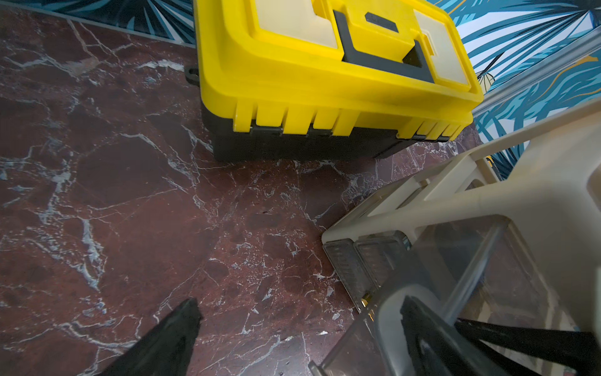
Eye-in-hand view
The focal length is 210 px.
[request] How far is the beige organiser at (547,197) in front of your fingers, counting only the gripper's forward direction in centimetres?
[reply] 3.4 cm along the approach axis.
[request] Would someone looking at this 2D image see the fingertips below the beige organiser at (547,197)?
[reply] Yes.
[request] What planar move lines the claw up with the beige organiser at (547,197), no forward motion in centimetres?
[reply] Go 13.0 cm to the right and 3.4 cm up.
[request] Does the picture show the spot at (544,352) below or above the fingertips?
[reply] The spot at (544,352) appears below the fingertips in the picture.
